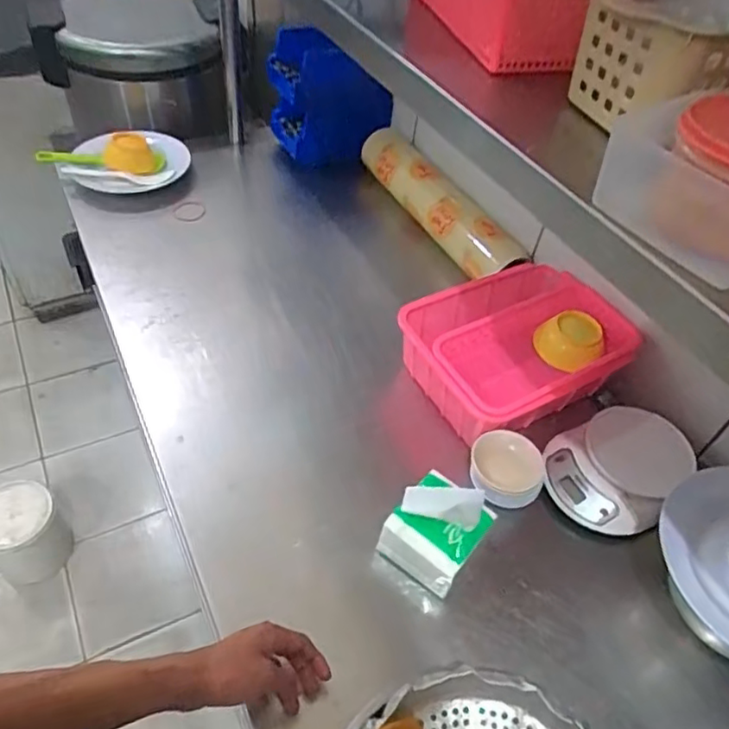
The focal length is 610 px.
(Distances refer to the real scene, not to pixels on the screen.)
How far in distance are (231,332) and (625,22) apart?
2.176 feet

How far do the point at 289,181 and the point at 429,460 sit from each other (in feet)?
2.23

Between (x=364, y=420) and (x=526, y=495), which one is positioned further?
(x=364, y=420)

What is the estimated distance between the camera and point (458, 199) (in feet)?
3.44

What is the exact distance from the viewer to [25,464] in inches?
68.16

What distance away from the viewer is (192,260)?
1.08 m

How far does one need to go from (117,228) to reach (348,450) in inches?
25.28

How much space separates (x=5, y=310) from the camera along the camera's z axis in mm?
2078

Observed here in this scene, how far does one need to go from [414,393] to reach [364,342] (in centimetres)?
12.3

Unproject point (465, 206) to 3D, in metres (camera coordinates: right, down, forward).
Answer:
(0.172, -0.268, 1.038)

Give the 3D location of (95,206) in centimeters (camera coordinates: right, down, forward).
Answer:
(-50.9, -30.0, 115.7)

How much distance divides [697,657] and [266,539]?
51.6 centimetres

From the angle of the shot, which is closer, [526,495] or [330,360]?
[526,495]

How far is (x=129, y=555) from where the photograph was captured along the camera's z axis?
1558mm

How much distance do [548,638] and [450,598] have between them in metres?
0.11

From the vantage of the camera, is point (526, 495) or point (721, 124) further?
point (526, 495)

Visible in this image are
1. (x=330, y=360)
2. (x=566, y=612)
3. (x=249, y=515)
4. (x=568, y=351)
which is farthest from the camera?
(x=330, y=360)

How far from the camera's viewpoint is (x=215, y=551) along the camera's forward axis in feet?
2.37

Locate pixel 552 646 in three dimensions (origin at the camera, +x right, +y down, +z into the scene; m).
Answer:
(0.200, 0.300, 0.649)

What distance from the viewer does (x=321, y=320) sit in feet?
3.23

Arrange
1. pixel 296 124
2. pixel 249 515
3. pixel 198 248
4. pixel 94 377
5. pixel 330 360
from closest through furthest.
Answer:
pixel 249 515 < pixel 330 360 < pixel 198 248 < pixel 296 124 < pixel 94 377

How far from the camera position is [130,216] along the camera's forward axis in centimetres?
114.4

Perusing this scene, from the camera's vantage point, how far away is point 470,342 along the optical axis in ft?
2.69
